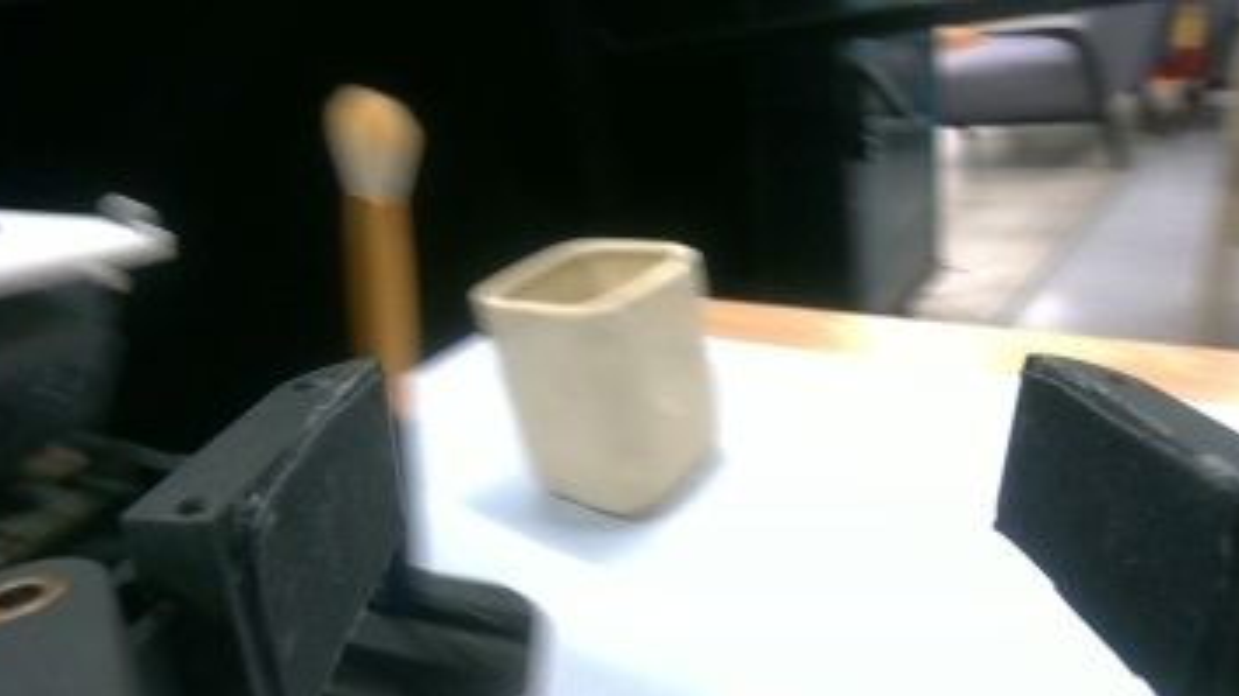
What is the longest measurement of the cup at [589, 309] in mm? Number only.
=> 134
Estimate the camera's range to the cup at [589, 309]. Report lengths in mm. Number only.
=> 301
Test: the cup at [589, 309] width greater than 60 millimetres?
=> yes
